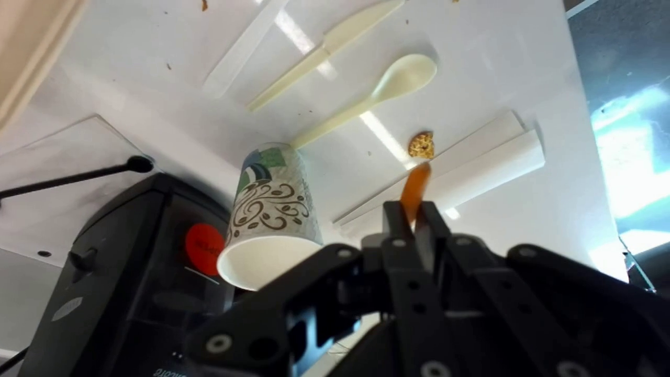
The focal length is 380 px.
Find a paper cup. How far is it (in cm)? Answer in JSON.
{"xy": [275, 202], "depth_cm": 30.0}
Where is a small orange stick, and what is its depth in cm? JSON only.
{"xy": [416, 186], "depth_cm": 16.9}
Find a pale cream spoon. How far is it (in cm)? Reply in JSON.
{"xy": [405, 78], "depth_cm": 31.6}
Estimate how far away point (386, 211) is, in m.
0.160
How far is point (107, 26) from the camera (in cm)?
26.0
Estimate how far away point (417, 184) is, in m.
0.169
